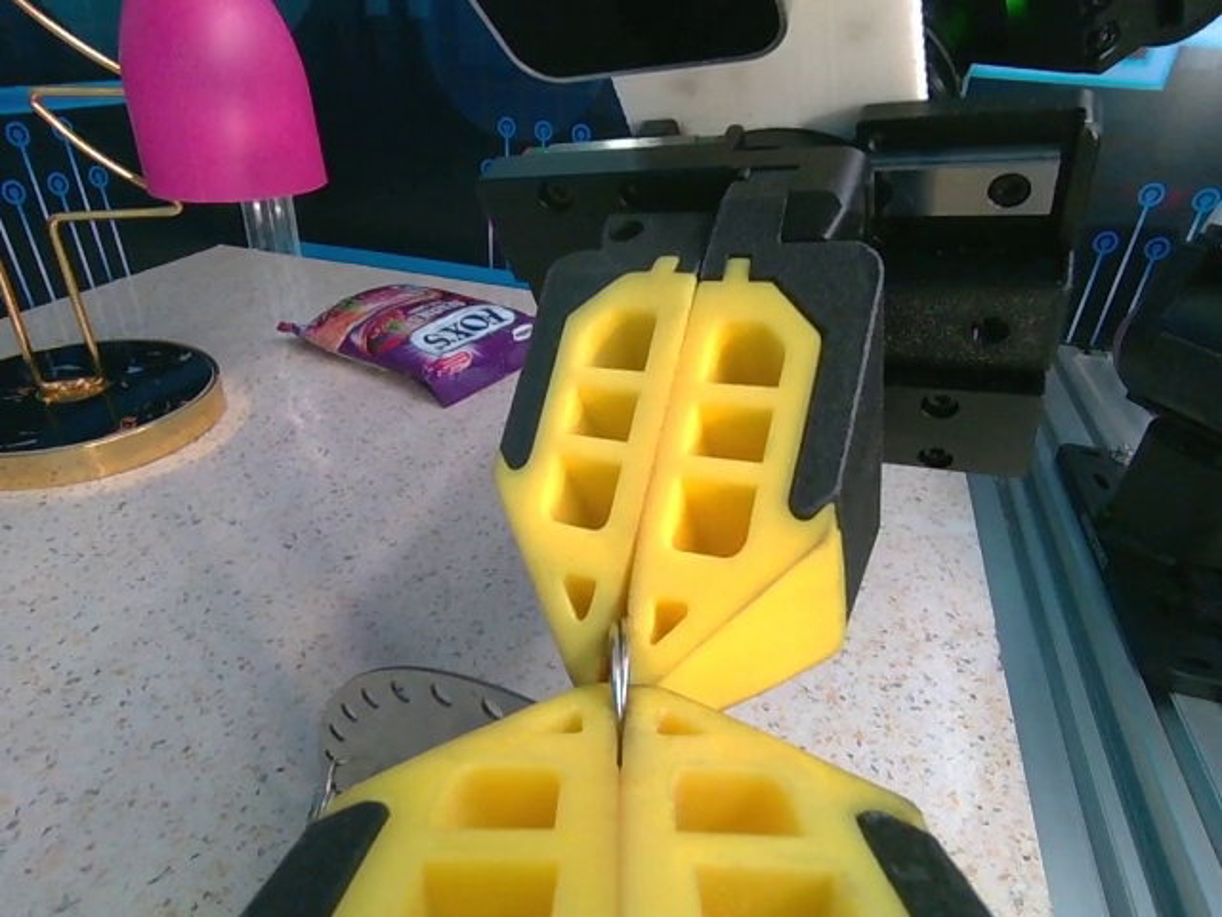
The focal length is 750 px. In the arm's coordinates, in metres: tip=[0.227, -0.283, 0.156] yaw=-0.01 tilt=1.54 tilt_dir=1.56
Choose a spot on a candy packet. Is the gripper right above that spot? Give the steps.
Candy packet: at (455, 342)
Spot straight below the gripper: (621, 730)
Offset right in the picture ≈ -0.110 m
Offset up in the picture ≈ 0.414 m
Picture right, in the arm's axes = (cos(yaw), sin(yaw)) = (cos(-0.01), sin(-0.01)) = (1.000, -0.010)
Picture up, in the arm's axes = (-sin(yaw), cos(yaw)) = (0.010, 1.000)
Move = offset right × picture right + offset up × picture up = -0.110 × (1.000, -0.010) + 0.414 × (0.010, 1.000) = (-0.106, 0.415) m
New position = tip + move = (0.227, -0.283) + (-0.106, 0.415) = (0.121, 0.132) m
Length of the move = √((-0.106)² + 0.415²) = 0.428 m
Lined up (within 0.02 m)? 0.428 ≥ 0.02, so no
